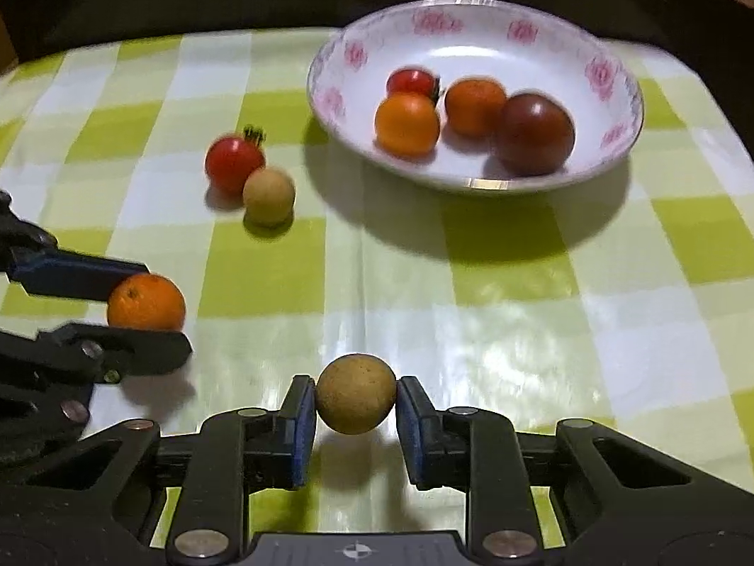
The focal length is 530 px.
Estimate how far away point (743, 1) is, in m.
0.28
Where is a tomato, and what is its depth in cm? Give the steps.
Pixel: (232, 164)
Endpoints: (214, 190), (256, 129)
Size in the image = √((256 - 214)² + (190 - 129)²) = 74 px
Real size ≈ 3.7 cm
Distance = focal length × real size / size in the image = 530 × 3.7 / 74 = 26.5 cm
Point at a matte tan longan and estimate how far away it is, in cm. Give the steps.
Pixel: (354, 394)
Endpoints: (356, 353), (356, 435)
Size in the image = 435 - 353 = 82 px
Real size ≈ 2.2 cm
Distance = focal length × real size / size in the image = 530 × 2.2 / 82 = 14.2 cm
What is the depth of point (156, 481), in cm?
8.2
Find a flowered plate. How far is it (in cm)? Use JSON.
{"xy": [611, 72], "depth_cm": 27.0}
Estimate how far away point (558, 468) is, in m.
0.09
